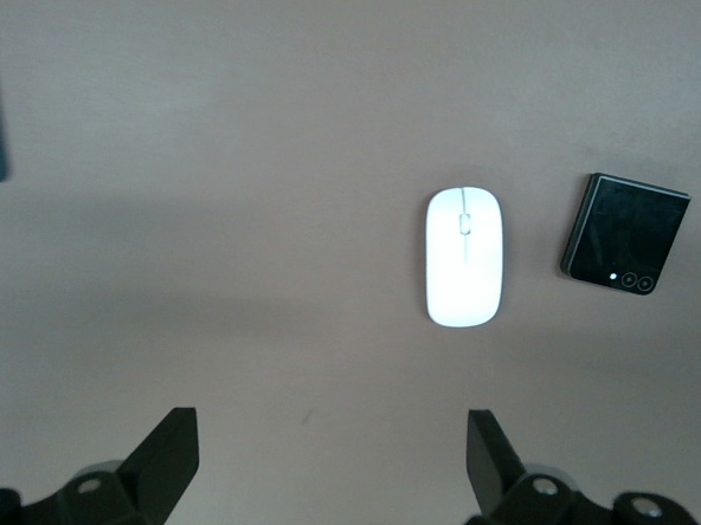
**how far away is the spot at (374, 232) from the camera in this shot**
36.9 cm.

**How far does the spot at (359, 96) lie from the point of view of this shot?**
34.8 cm.

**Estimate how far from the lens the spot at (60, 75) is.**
35.8 cm.

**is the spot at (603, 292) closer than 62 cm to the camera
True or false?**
True.

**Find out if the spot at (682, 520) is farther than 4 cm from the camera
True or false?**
True.

